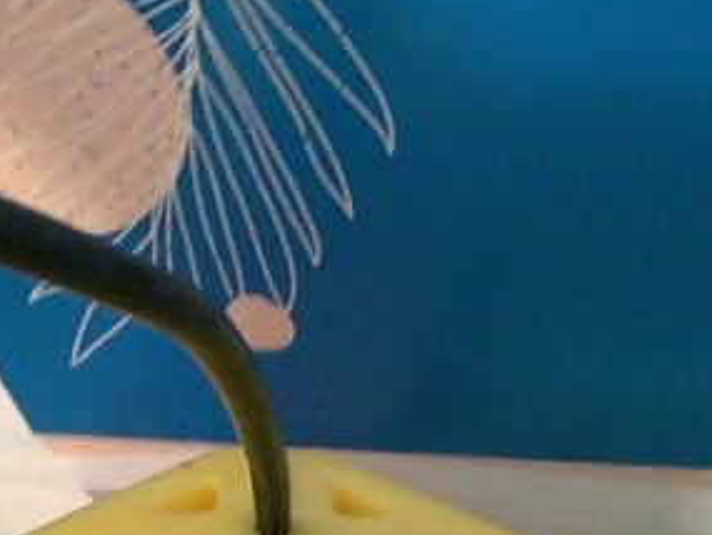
> What's the as-the-crow-flies distance from the surface at (545,353) to the surface at (393,458) in metres? Just the number.
0.114
> Is the surface at (545,353) farther from the camera than the surface at (21,303)? Answer yes or no.
no
> What's the distance from my viewpoint to the surface at (393,458) in metres? Just the number.
0.508
